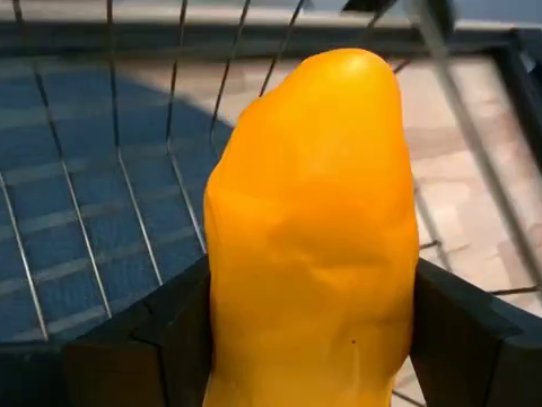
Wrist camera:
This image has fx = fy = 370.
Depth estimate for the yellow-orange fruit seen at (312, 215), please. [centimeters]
8
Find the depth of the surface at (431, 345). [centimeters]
8
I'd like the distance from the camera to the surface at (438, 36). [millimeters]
335
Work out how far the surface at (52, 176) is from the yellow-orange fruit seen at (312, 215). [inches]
7
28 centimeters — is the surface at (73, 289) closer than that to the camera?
Yes
